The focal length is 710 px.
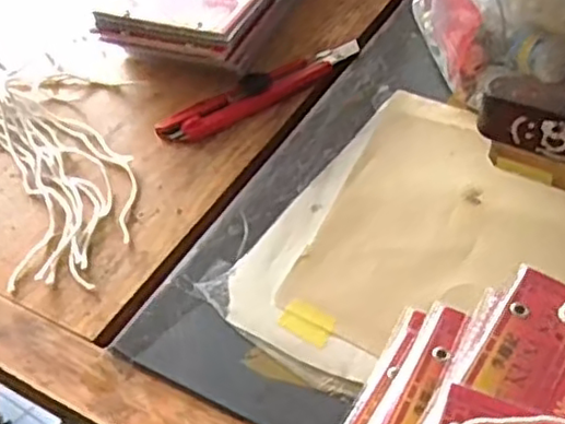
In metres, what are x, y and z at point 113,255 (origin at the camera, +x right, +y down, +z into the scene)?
(-0.102, 0.026, 0.434)

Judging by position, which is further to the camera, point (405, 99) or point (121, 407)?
point (405, 99)

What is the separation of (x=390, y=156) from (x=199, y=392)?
0.20 m

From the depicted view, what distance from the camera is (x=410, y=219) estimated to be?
427mm

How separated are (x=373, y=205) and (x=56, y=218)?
0.20m

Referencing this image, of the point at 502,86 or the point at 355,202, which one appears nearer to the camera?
the point at 502,86

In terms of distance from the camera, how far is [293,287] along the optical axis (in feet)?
1.31

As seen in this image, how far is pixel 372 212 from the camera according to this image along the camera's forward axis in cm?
43.2

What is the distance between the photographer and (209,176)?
477mm

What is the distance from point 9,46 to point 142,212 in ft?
0.86

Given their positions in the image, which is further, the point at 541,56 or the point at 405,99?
the point at 405,99

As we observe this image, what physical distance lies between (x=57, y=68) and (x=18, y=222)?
17.1 cm

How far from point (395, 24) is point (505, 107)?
0.22 meters

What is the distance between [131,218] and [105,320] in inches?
3.11

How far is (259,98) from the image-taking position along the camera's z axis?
524mm

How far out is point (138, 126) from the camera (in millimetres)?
518

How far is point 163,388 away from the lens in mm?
368

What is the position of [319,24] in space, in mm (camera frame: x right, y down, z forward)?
(31, -154, 592)

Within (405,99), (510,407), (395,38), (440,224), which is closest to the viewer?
(510,407)

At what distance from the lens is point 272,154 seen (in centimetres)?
48.7

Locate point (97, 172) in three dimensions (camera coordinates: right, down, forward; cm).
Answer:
(-12.3, -2.6, 48.0)

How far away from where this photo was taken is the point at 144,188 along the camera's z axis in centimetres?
47.5

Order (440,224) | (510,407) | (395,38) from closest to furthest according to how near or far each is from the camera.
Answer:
(510,407) → (440,224) → (395,38)
